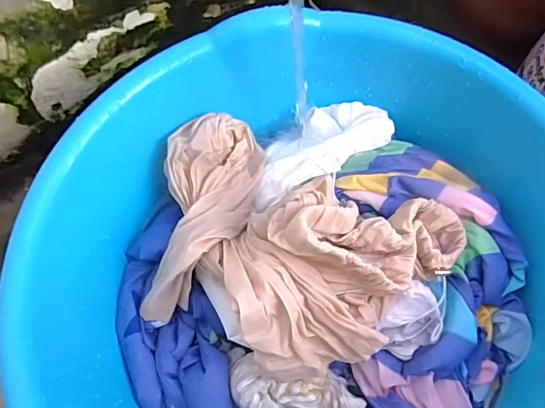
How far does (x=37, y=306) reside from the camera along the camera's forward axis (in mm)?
404

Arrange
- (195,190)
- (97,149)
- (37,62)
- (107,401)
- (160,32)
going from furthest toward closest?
(160,32) → (37,62) → (195,190) → (97,149) → (107,401)

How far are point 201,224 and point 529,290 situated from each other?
0.37 metres

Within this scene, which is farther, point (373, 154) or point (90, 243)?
point (373, 154)

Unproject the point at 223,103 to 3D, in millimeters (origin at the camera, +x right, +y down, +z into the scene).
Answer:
(-60, -125, 559)

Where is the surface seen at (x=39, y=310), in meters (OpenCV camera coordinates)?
(-0.202, 0.093, 0.405)

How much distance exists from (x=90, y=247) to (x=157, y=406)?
18.0 cm

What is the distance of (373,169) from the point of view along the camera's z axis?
528 millimetres

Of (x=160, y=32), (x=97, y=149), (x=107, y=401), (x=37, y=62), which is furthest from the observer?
(x=160, y=32)

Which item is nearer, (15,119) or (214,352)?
(214,352)

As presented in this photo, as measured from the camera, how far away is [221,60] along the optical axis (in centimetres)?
51.4

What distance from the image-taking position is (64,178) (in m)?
0.45

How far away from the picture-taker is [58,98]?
0.64 meters

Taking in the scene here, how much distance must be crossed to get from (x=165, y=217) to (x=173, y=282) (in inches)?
4.18

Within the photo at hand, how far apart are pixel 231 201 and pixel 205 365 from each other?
17.9 cm

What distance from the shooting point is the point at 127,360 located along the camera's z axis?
1.626ft

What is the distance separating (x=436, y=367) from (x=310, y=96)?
35.3 centimetres

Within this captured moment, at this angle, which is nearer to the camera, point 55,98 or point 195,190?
point 195,190

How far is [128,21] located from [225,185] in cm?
26.6

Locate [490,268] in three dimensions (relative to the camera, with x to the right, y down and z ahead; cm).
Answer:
(23.1, 6.9, 46.3)

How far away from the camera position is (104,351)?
47.4cm

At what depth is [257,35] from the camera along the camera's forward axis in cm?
51.1

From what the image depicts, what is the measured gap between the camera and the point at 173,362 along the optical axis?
0.49 meters
